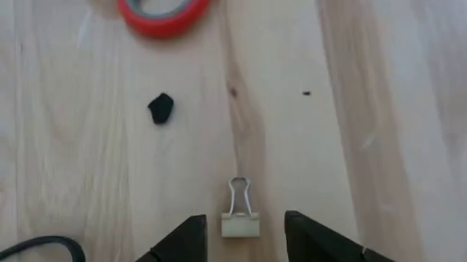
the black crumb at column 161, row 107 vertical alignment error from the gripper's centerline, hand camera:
up 35 mm
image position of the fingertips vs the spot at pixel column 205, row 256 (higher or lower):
higher
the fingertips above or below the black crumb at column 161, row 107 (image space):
below
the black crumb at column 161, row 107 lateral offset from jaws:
left 36 mm
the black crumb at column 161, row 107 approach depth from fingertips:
41 mm
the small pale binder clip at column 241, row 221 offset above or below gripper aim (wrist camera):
down 11 mm
